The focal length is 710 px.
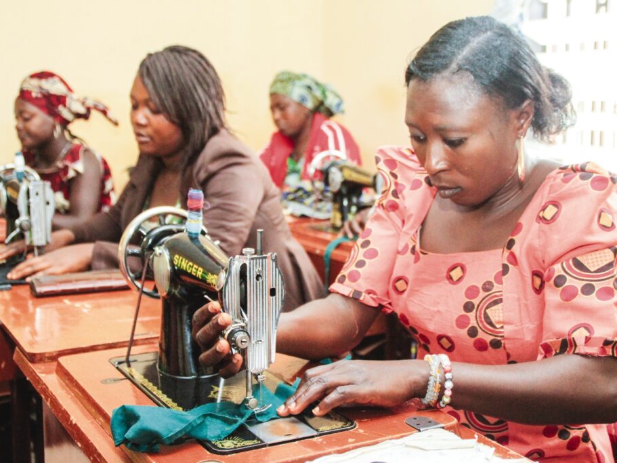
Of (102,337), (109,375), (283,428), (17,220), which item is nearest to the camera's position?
(283,428)

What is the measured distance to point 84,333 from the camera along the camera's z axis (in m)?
1.72

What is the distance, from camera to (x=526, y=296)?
57.0 inches

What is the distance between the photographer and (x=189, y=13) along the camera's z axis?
16.6ft

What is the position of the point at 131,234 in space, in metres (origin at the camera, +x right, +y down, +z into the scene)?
(-0.40, 0.01, 1.63)

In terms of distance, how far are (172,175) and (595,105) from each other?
2.04 metres

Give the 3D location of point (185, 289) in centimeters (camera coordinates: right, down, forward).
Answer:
(-25, 12, 148)

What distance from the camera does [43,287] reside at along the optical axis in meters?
2.10

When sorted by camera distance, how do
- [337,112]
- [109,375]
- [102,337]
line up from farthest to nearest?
[337,112], [102,337], [109,375]

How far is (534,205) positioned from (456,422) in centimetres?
50

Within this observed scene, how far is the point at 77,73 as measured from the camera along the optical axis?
4713mm

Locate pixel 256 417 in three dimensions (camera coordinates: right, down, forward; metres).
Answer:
(-0.09, 0.32, 1.21)

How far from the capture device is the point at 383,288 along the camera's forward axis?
1.70m

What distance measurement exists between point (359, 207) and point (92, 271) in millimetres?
1532

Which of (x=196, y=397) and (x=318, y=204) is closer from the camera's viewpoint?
(x=196, y=397)

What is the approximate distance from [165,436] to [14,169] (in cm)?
177

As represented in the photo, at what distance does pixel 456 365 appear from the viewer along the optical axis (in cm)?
132

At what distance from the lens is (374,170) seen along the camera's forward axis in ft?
16.9

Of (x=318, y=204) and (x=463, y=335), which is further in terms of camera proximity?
(x=318, y=204)

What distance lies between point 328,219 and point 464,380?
2.66m

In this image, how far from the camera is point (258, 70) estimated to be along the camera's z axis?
5.41 metres

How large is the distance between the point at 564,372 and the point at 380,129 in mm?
3875

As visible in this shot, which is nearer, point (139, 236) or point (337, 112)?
point (139, 236)
